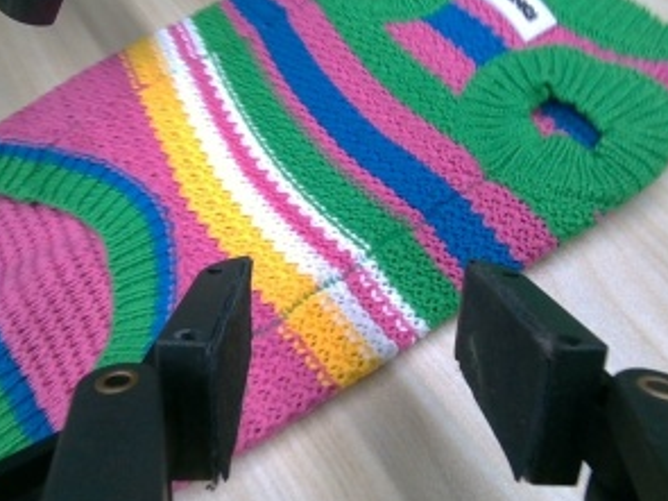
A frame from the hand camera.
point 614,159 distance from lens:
0.151 m.
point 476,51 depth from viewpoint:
0.178 m.
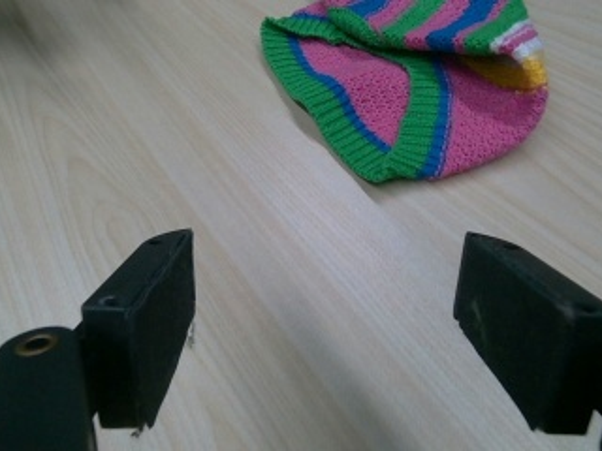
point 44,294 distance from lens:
0.176 m.
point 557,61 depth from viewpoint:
0.229 m.
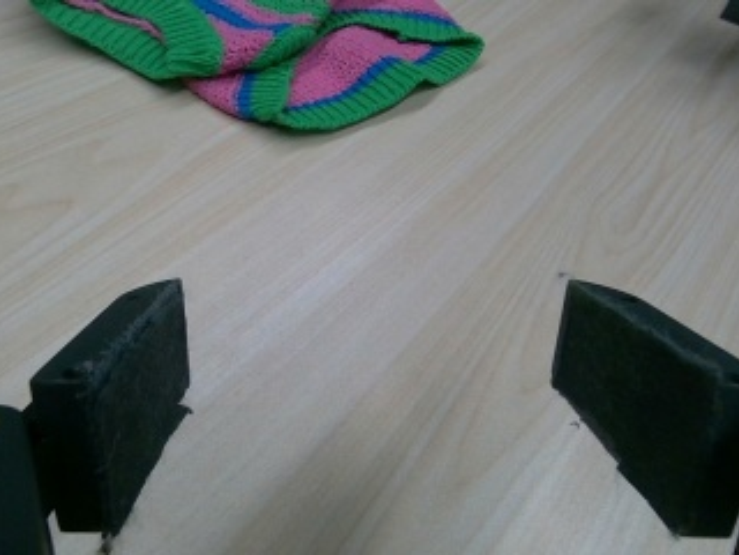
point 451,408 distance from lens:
0.158 m.
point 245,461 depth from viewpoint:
0.137 m.
